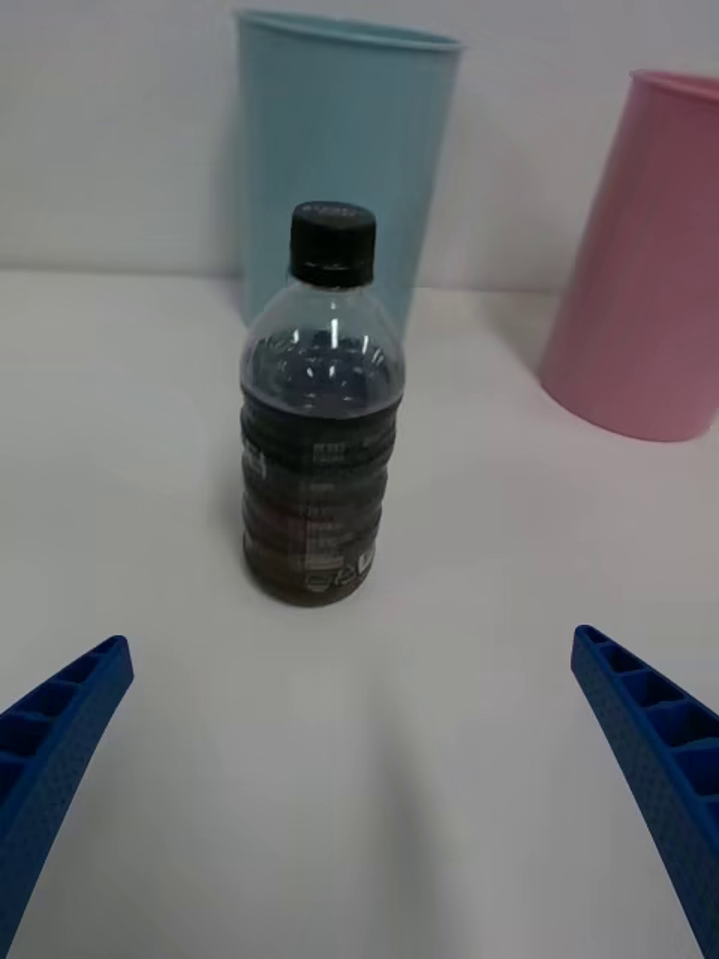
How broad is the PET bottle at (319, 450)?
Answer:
About 0.065 m.
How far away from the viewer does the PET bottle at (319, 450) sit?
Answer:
Depth: 0.232 m.
